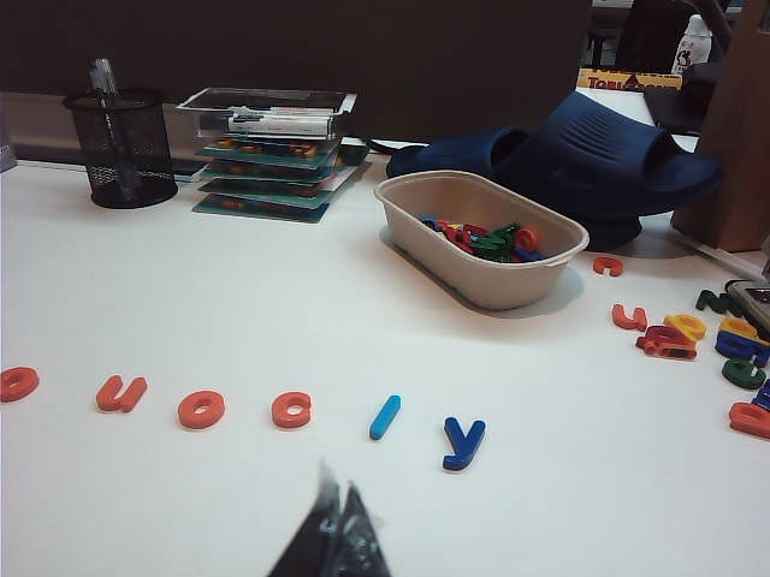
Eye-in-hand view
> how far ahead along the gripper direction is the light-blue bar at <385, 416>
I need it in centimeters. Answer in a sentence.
The light-blue bar at <385, 416> lies ahead of the gripper tips, along the gripper axis, by 16.1 cm.
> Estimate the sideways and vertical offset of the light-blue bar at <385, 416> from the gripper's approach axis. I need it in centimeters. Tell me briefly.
It's 0.2 cm to the right and 14.0 cm down.
